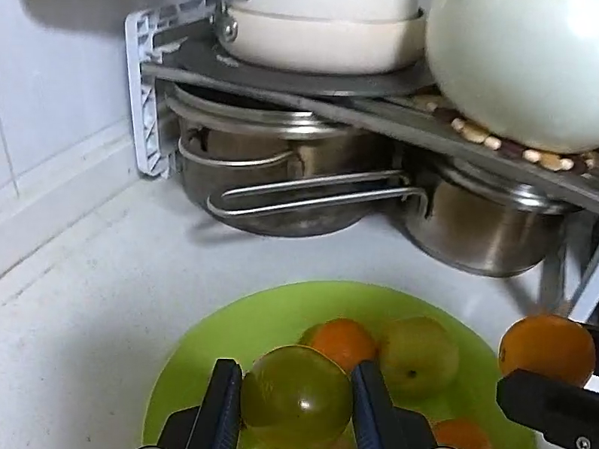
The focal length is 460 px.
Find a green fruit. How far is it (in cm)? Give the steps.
Location: (294, 394)
Opposite edges: (253, 366), (338, 435)
Size in pixels = √((338 - 253)² + (435 - 366)²) = 109 px
Actual size ≈ 2.8 cm
Distance = focal length × actual size / size in pixels = 460 × 2.8 / 109 = 11.8 cm
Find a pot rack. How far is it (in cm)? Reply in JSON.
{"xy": [169, 40], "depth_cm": 36.1}
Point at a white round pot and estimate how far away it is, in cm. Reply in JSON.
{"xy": [533, 27], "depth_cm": 20.4}
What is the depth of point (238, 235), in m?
0.39
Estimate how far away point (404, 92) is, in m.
0.30
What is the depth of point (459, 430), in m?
0.21
